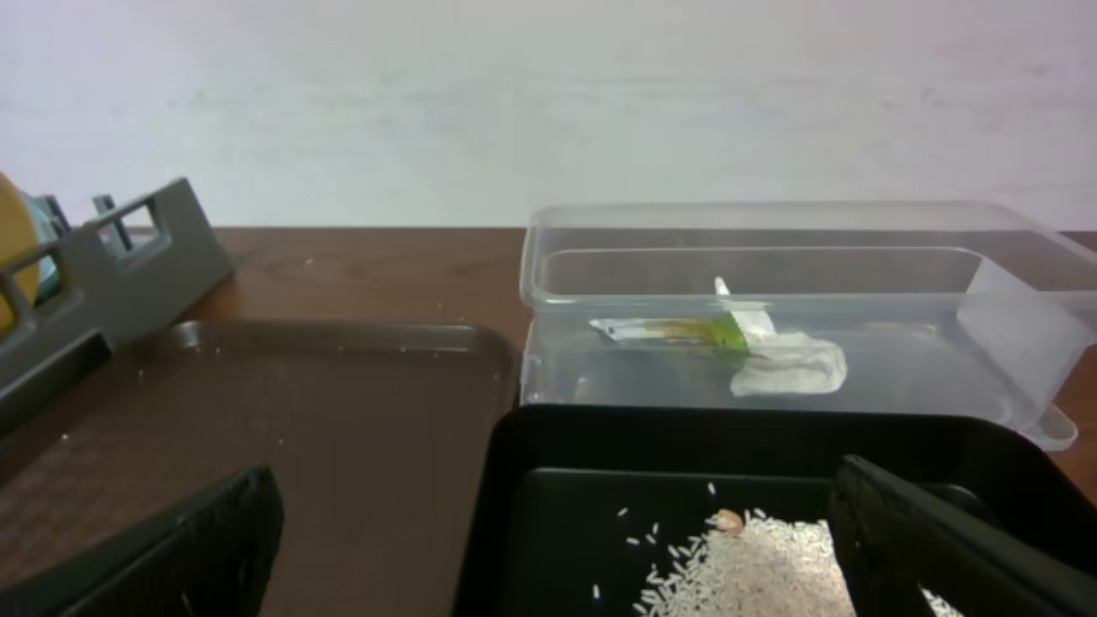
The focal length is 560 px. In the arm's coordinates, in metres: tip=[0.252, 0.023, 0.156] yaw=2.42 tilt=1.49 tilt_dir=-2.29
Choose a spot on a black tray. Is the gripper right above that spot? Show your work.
Black tray: at (585, 461)
Where the gripper would land: below the image
Gap right in the image: about 0.015 m
Gap up in the image: about 0.168 m
Image right, in the arm's axes = (cos(yaw), sin(yaw)) = (cos(2.42), sin(2.42)) = (-0.751, 0.661)
Image up, in the arm's axes = (-sin(yaw), cos(yaw)) = (-0.661, -0.751)
Move = gap right * image right + gap up * image up = 0.015 * (-0.751, 0.661) + 0.168 * (-0.661, -0.751) = (-0.122, -0.116) m
Goal = tip + move = (0.252, 0.023) + (-0.122, -0.116) = (0.130, -0.093) m
Distance to move = sqrt((-0.122)^2 + (-0.116)^2) = 0.168 m
Lined up (within 0.02 m)? 0.168 >= 0.02, so no
